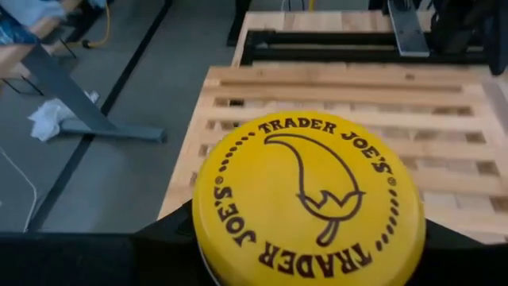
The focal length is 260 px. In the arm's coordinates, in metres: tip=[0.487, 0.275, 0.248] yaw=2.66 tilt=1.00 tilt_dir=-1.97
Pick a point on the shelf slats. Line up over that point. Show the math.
Shelf slats: at (444, 103)
Where the gripper would land: (280, 191)
Offset right in the picture ≈ 0.147 m
Offset up in the picture ≈ 0.114 m
Picture right, in the arm's axes = (cos(yaw), sin(yaw)) = (cos(2.66), sin(2.66)) = (-0.886, 0.463)
Picture up, in the arm's axes = (-sin(yaw), cos(yaw)) = (-0.463, -0.886)
Move = offset right * picture right + offset up * picture up = 0.147 * (-0.886, 0.463) + 0.114 * (-0.463, -0.886) = (-0.183, -0.033) m
New position = tip + move = (0.487, 0.275) + (-0.183, -0.033) = (0.304, 0.242) m
Distance to move = sqrt((-0.183)^2 + (-0.033)^2) = 0.186 m
Already lined up (within 0.02 m)? 0.186 >= 0.02, so no
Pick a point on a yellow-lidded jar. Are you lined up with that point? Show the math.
Yellow-lidded jar: at (305, 198)
Where the gripper would land: (280, 191)
Offset right in the picture ≈ 0.008 m
Offset up in the picture ≈ -0.023 m
Picture right, in the arm's axes = (cos(yaw), sin(yaw)) = (cos(2.66), sin(2.66)) = (-0.886, 0.463)
Picture up, in the arm's axes = (-sin(yaw), cos(yaw)) = (-0.463, -0.886)
Move = offset right * picture right + offset up * picture up = 0.008 * (-0.886, 0.463) + (-0.023) * (-0.463, -0.886) = (0.004, 0.024) m
New position = tip + move = (0.487, 0.275) + (0.004, 0.024) = (0.491, 0.299) m
Distance to move = sqrt(0.004^2 + 0.024^2) = 0.024 m
Lined up (within 0.02 m)? 0.024 >= 0.02, so no
